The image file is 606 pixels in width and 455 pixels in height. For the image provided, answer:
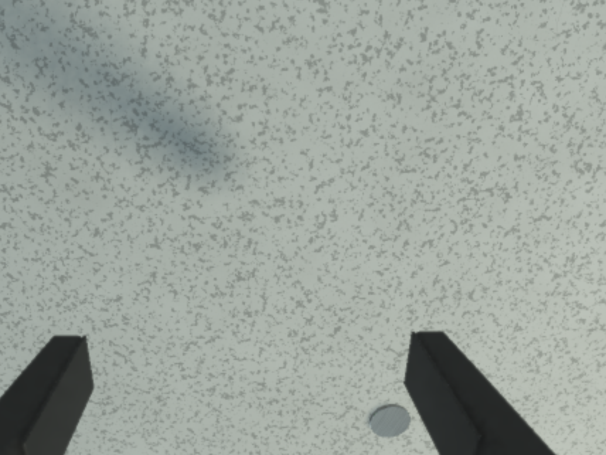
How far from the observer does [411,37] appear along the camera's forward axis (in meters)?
0.164

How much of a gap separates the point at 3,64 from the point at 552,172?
0.732 ft

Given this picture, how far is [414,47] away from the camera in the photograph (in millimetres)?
166

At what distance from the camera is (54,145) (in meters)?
0.158

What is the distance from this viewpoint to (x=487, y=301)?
216 mm

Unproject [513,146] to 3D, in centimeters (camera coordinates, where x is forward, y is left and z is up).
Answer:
(18.7, -8.5, 3.3)

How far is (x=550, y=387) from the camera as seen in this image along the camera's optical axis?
0.796 feet

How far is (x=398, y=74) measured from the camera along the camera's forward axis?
169mm

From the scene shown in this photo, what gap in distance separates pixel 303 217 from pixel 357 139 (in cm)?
3.9

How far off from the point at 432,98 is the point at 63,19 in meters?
0.142

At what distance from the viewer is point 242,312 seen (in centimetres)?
19.9

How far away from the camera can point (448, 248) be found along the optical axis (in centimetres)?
20.2

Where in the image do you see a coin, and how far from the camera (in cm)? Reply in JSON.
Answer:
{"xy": [390, 420], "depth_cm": 23.4}

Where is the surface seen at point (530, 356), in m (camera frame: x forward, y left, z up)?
(0.233, -0.112, -0.064)
